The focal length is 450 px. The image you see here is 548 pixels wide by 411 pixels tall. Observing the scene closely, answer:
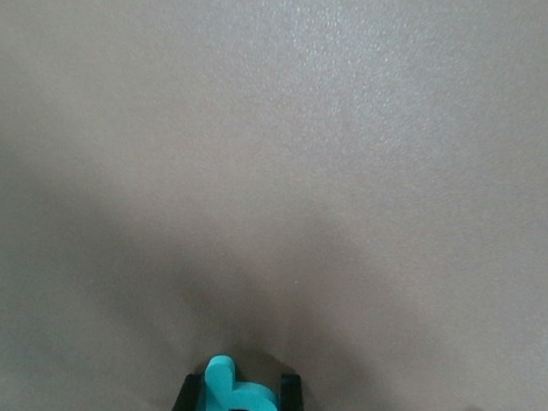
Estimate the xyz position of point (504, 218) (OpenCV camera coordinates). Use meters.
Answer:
(0.075, 0.004, 0.146)

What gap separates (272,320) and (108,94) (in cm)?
9.2

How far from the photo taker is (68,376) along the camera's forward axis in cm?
15.4

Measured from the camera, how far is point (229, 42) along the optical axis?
0.145 m

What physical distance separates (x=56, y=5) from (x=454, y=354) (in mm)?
173

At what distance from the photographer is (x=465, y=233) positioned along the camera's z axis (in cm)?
14.7

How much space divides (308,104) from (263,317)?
0.235 feet

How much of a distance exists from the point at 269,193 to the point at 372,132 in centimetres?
3.8

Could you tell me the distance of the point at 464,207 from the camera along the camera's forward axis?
0.479 feet

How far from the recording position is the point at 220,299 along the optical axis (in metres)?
0.151

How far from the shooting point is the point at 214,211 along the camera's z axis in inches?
5.86

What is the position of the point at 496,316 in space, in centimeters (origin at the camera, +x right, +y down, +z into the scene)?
(7.4, 3.7, 14.8)

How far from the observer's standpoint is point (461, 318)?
149 millimetres

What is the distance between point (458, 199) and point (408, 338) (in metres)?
0.049

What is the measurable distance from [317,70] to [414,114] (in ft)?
0.111

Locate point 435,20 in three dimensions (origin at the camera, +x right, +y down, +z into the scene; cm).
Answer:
(5.0, -5.7, 14.3)

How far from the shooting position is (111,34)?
5.74 inches

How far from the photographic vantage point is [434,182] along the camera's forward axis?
0.146 metres
